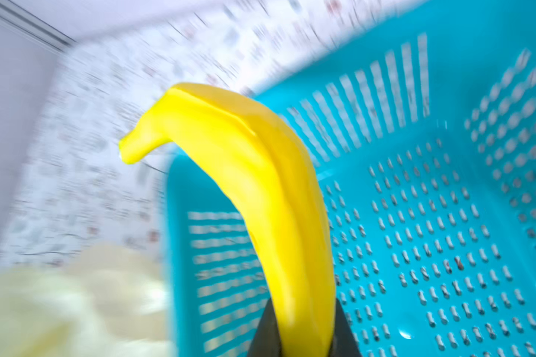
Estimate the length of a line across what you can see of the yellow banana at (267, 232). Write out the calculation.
Real size: about 9.2 cm
Endpoints: (169, 88), (331, 326)
Apparent size = sqrt((331 - 169)^2 + (326 - 88)^2) = 288 px
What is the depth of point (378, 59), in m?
0.166
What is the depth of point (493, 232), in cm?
19.3
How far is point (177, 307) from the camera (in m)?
0.162
